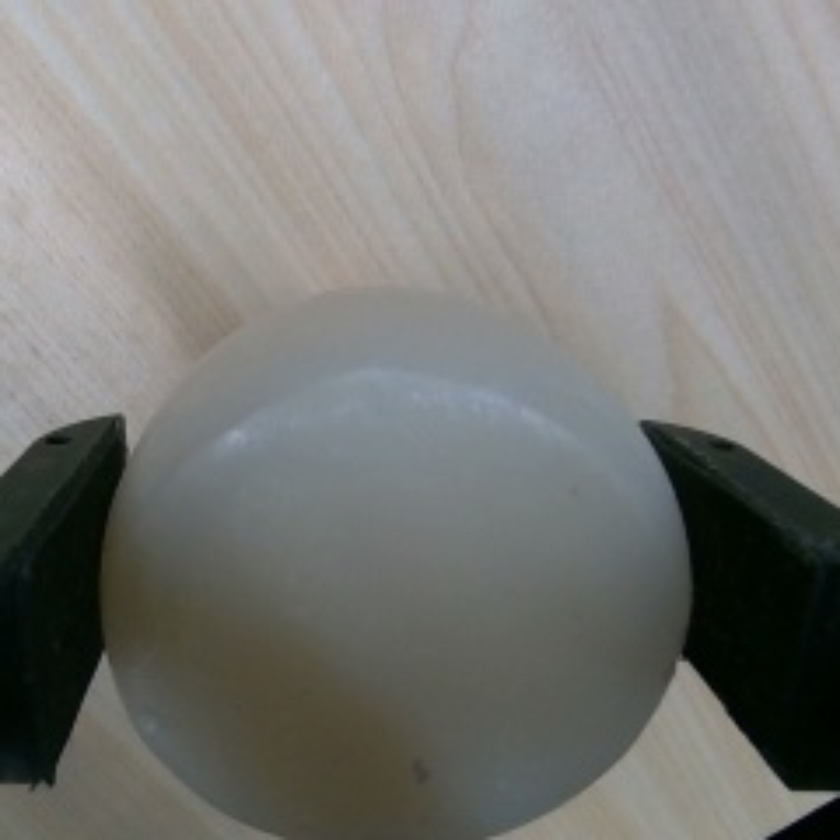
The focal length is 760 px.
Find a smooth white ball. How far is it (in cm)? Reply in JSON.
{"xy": [397, 593], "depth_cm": 7.5}
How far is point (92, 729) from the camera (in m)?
0.170
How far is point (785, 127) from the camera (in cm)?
14.1
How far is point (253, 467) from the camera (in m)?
0.073
